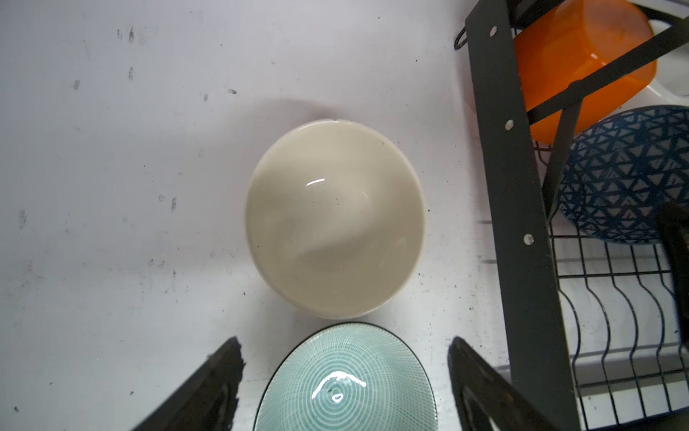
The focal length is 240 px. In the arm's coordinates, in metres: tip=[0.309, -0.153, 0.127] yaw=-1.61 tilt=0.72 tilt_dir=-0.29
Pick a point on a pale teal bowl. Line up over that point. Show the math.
Pale teal bowl: at (344, 380)
Where the gripper would land: (324, 326)
Offset right in the picture ≈ 0.027 m
Offset up in the picture ≈ -0.052 m
Picture right, in the arm's axes = (cos(yaw), sin(yaw)) = (cos(-1.61), sin(-1.61)) = (-0.039, -0.999)
Picture up, in the arm's axes = (-sin(yaw), cos(yaw)) = (0.999, -0.039)
Move = offset right · picture right + offset up · picture up = 0.027 · (-0.039, -0.999) + (-0.052) · (0.999, -0.039) = (-0.053, -0.025) m
Target = tip + move = (0.309, -0.153) + (-0.053, -0.025) = (0.256, -0.178) m
Distance to move = √((-0.053)² + (-0.025)²) = 0.059 m
Lined up to begin with (within 0.02 m)? 0.059 ≥ 0.02, so no
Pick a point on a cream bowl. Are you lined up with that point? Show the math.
Cream bowl: at (333, 218)
Where the gripper would land: (324, 326)
Offset right in the picture ≈ 0.016 m
Offset up in the picture ≈ 0.070 m
Picture right, in the arm's axes = (cos(yaw), sin(yaw)) = (cos(-1.61), sin(-1.61)) = (-0.039, -0.999)
Picture up, in the arm's axes = (-sin(yaw), cos(yaw)) = (0.999, -0.039)
Move = offset right · picture right + offset up · picture up = 0.016 · (-0.039, -0.999) + 0.070 · (0.999, -0.039) = (0.069, -0.019) m
Target = tip + move = (0.309, -0.153) + (0.069, -0.019) = (0.378, -0.172) m
Distance to move = √(0.069² + (-0.019)²) = 0.072 m
Lined up (within 0.02 m)? 0.072 ≥ 0.02, so no
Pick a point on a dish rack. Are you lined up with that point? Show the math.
Dish rack: at (504, 149)
Where the gripper would land: (324, 326)
Offset right in the picture ≈ 0.166 m
Offset up in the picture ≈ 0.129 m
Picture right, in the arm's axes = (cos(yaw), sin(yaw)) = (cos(-1.61), sin(-1.61)) = (-0.039, -0.999)
Picture up, in the arm's axes = (-sin(yaw), cos(yaw)) = (0.999, -0.039)
Move = offset right · picture right + offset up · picture up = 0.166 · (-0.039, -0.999) + 0.129 · (0.999, -0.039) = (0.122, -0.171) m
Target = tip + move = (0.309, -0.153) + (0.122, -0.171) = (0.431, -0.324) m
Distance to move = √(0.122² + (-0.171)²) = 0.210 m
Lined up (within 0.02 m)? 0.210 ≥ 0.02, so no
